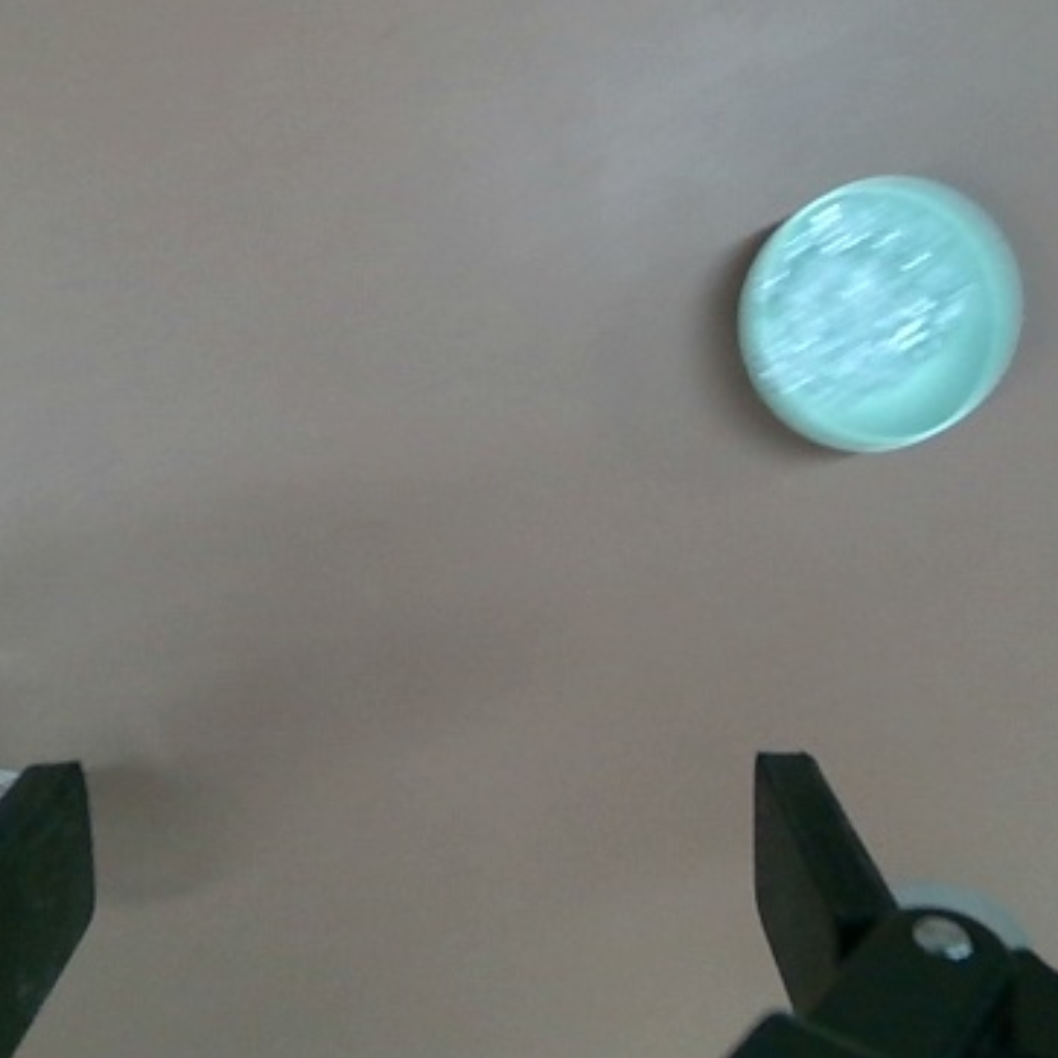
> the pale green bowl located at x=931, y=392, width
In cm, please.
14.4 centimetres.
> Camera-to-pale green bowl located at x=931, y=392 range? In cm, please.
59.2 centimetres.
